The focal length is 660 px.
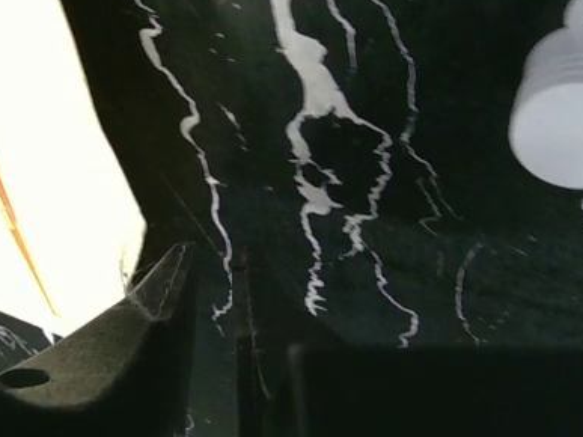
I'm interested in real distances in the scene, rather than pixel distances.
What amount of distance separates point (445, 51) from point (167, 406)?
0.266 ft

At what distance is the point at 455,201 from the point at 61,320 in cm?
17.0

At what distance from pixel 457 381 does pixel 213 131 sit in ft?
0.433

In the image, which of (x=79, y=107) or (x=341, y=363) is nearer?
(x=341, y=363)

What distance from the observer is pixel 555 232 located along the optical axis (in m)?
0.142

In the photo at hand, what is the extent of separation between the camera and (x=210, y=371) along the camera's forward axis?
0.765 ft

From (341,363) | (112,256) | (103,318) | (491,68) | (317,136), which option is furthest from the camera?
(112,256)

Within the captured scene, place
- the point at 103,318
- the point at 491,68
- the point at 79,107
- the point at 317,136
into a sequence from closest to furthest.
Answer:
1. the point at 103,318
2. the point at 491,68
3. the point at 317,136
4. the point at 79,107

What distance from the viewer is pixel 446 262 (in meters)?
0.159

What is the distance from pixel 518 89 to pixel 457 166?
0.031 metres

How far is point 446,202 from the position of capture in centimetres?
14.8

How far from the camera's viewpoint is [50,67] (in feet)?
0.543

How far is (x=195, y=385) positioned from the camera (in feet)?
0.796

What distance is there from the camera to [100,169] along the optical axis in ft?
0.606

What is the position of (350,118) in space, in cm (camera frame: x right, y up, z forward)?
(1.2, 2.2, 14.3)

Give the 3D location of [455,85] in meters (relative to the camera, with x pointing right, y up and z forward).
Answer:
(0.032, 0.026, 0.128)

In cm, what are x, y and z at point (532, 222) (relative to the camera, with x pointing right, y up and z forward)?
(5.1, -0.1, 14.3)

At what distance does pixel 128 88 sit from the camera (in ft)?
0.528

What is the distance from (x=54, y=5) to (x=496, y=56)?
102 mm

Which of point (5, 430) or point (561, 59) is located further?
point (561, 59)

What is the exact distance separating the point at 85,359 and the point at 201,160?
9.4 cm

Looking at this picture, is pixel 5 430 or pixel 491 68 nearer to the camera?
pixel 5 430

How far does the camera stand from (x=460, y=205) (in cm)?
14.7
